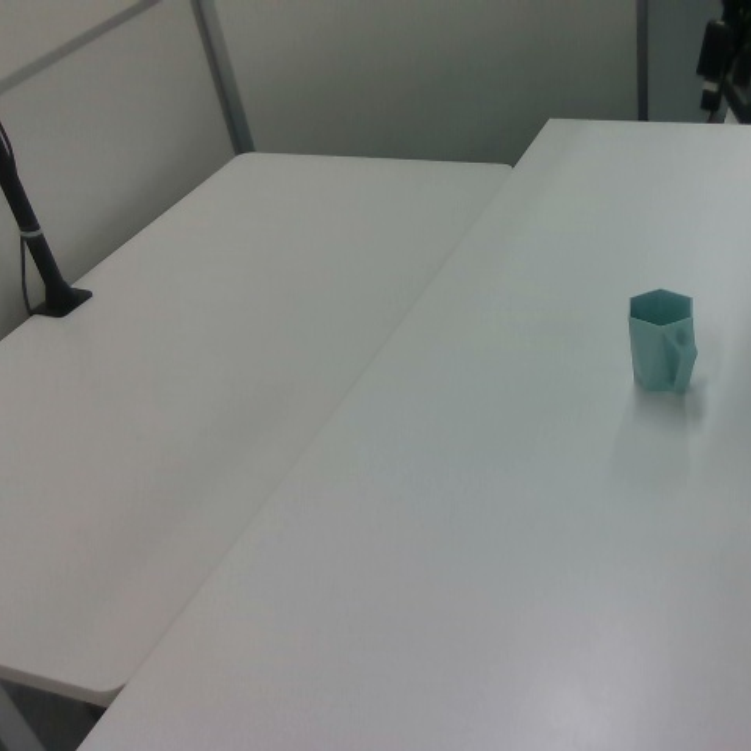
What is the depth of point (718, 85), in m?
1.072
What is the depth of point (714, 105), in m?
1.087
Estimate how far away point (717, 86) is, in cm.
107.1
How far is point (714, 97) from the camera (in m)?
1.077
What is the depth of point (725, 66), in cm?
105.7
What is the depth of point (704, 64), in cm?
105.3
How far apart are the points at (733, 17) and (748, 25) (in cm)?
2.6
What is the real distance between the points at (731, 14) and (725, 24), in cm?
2.5
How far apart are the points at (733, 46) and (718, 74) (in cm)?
4.5
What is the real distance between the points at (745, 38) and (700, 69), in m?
0.063
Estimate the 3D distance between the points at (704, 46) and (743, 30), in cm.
5.5
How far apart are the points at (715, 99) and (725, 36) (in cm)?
8.0
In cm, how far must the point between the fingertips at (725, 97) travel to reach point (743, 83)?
4.4
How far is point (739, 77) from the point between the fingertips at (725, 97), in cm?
4.5
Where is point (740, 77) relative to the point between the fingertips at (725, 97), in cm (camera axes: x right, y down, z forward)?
2.4, -3.1, 2.3
